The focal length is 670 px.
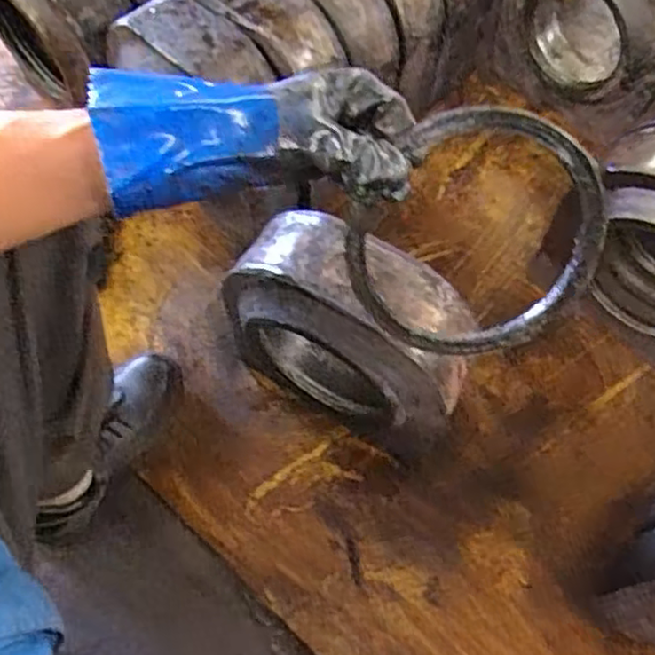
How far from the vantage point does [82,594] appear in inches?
31.24

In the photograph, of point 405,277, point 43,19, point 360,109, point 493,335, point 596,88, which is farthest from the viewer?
point 596,88

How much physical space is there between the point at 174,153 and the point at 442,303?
1.080 feet

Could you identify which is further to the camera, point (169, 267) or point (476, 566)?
point (169, 267)

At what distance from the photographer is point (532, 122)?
1.577 ft

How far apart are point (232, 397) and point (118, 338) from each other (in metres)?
0.20

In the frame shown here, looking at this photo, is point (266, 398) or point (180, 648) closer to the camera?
point (180, 648)

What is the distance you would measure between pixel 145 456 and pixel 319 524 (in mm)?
240

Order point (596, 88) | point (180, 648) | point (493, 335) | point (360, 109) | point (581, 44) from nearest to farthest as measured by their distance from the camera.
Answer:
point (360, 109) → point (493, 335) → point (180, 648) → point (596, 88) → point (581, 44)

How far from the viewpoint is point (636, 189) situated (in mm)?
765

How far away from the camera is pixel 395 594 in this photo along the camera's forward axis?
80.8 centimetres

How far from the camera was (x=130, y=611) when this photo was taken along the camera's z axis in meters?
0.79

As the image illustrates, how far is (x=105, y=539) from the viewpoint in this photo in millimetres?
825

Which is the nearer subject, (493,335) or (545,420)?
(493,335)

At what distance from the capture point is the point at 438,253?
104.1 centimetres

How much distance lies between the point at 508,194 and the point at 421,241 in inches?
7.40

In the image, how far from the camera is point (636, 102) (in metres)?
1.05

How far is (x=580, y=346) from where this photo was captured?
37.81 inches

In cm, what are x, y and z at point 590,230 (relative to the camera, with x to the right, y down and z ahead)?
(20.8, -7.7, 52.5)

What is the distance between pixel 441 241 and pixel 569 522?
45.3cm

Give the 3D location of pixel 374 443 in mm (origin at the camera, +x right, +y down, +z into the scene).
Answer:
(63, 155, 889)

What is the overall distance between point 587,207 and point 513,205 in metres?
0.60

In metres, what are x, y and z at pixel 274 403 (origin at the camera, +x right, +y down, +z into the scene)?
(-0.073, 0.105, 0.918)
